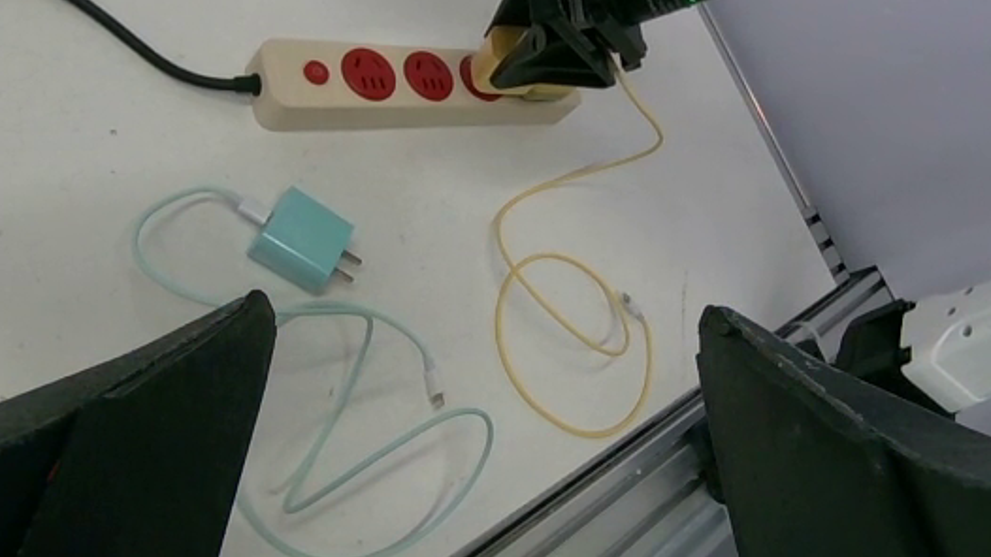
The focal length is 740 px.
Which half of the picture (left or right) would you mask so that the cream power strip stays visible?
right

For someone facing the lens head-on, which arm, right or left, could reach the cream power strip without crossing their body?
right

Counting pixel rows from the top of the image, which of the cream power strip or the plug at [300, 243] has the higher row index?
the plug

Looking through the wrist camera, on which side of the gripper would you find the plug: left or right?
left

